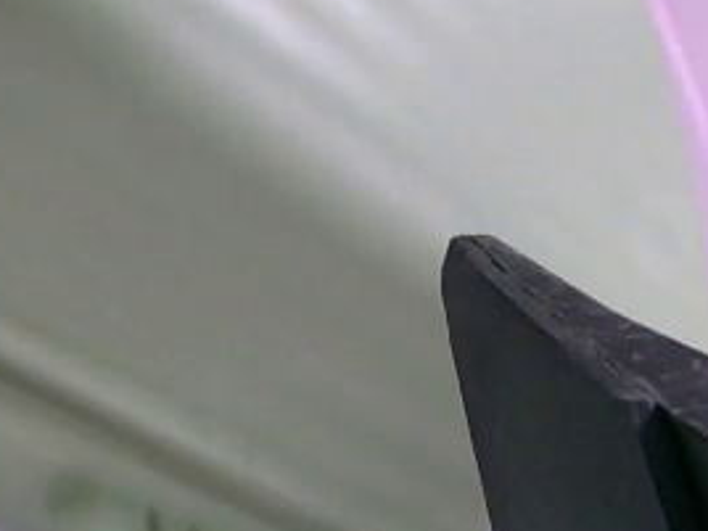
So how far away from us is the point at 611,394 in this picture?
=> 9.4 cm
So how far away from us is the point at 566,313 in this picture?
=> 11.5 cm
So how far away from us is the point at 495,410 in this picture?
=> 13.1 cm
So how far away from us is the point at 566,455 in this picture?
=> 10.5 cm
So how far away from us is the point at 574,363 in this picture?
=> 10.2 cm
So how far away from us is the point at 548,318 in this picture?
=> 11.3 cm
